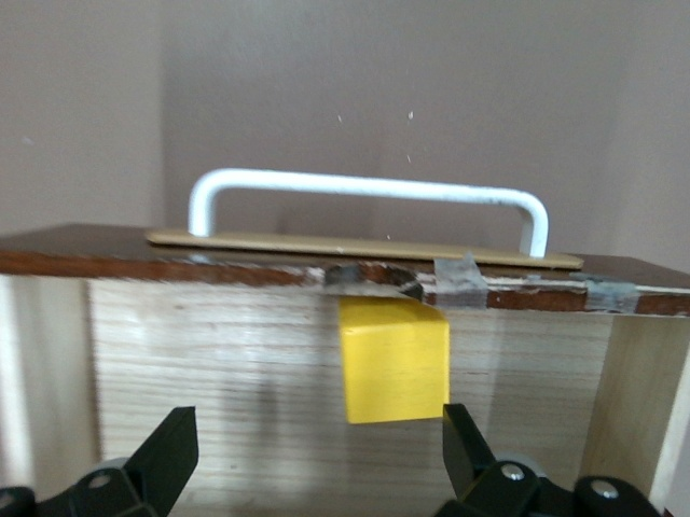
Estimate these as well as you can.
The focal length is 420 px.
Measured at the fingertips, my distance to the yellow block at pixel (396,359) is 43 millimetres.
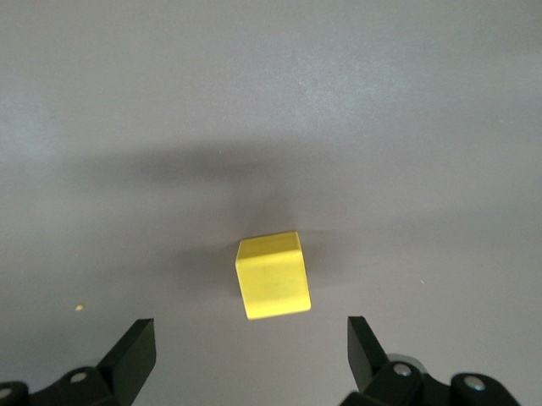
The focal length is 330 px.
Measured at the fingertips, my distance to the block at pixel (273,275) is 83 millimetres.
